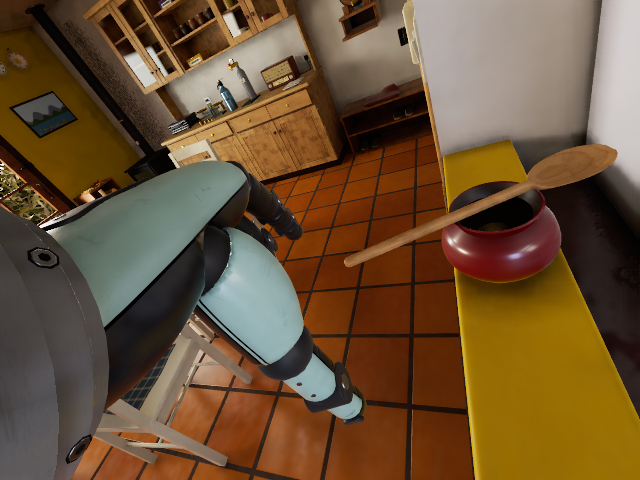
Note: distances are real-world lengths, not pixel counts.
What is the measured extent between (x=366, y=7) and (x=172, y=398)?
2.947m

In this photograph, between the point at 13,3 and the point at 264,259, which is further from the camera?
the point at 13,3

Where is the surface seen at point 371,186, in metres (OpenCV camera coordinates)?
(0.451, -0.469, 2.657)

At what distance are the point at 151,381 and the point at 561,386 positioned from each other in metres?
1.459

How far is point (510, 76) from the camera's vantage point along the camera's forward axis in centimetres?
51.6

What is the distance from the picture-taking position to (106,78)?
12.277 ft

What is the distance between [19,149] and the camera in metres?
3.254

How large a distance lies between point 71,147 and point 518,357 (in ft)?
15.914

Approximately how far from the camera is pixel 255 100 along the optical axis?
308.6cm

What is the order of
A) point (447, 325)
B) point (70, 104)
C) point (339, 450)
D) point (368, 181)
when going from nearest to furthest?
point (339, 450), point (447, 325), point (368, 181), point (70, 104)

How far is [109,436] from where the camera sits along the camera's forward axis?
1351 millimetres

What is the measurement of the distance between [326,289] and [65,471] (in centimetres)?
191.4

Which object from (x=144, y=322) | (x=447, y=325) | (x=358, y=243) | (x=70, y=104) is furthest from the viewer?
(x=70, y=104)

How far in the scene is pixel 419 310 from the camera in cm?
155.5

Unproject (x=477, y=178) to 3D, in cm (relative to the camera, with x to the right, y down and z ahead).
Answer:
(27.5, -10.8, 53.0)

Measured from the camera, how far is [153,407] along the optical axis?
1.180 metres

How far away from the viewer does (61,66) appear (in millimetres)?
3728

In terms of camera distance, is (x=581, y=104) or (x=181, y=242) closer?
(x=181, y=242)

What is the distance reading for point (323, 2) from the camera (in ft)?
8.917

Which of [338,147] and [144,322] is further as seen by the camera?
[338,147]

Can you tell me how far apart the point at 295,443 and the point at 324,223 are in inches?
62.38

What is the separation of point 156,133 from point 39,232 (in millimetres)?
4841

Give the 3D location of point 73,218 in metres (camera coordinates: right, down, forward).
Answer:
(-0.055, -0.005, 0.067)
